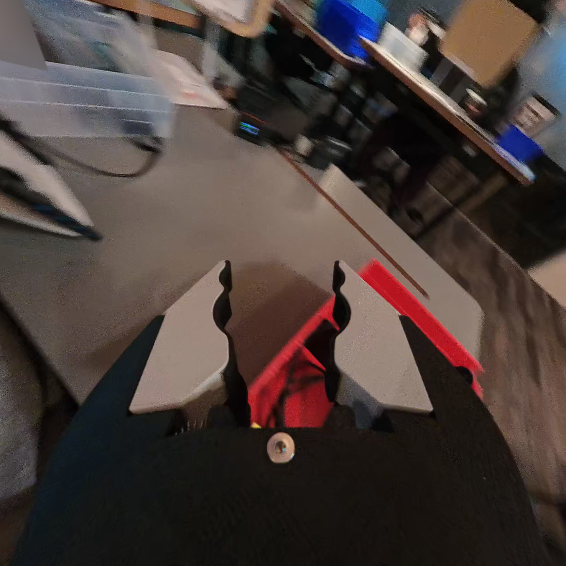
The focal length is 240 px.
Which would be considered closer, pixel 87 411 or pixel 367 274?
pixel 87 411

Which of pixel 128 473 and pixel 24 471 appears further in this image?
pixel 24 471

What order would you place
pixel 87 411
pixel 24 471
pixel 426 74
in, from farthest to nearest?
pixel 426 74, pixel 24 471, pixel 87 411

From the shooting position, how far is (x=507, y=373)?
1.81 m

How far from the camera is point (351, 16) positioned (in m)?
1.41

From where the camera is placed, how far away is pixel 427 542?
0.127ft

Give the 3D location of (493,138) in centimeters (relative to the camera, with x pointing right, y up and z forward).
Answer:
(141.3, 97.2, 159.6)

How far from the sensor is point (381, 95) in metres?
1.47

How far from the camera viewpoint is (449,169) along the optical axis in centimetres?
306.2

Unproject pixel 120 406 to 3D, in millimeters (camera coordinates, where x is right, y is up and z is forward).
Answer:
(-42, -32, 62)

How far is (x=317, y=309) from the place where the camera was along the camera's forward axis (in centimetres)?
40.4

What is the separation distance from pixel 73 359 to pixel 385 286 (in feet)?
1.31

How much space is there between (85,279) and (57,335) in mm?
68

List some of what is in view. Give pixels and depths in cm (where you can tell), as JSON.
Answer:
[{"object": "red bin", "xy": [413, 315]}, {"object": "black cable", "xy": [125, 175]}, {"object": "clear plastic box", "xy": [92, 98]}, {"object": "table", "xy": [183, 214], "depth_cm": 38.6}]

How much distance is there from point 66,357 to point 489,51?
1.89m

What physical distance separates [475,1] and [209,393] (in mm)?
1873

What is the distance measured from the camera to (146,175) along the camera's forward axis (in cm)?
39.6

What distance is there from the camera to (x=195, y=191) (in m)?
0.42
